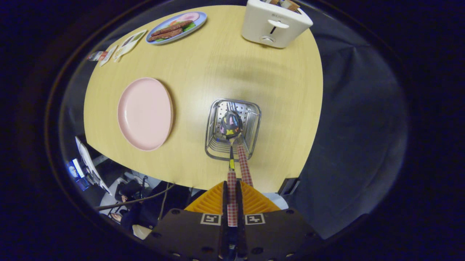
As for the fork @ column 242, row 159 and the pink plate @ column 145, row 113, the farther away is the pink plate.
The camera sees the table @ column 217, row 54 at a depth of 8.6 inches.
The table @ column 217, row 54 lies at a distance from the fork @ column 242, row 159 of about 10.8 inches.
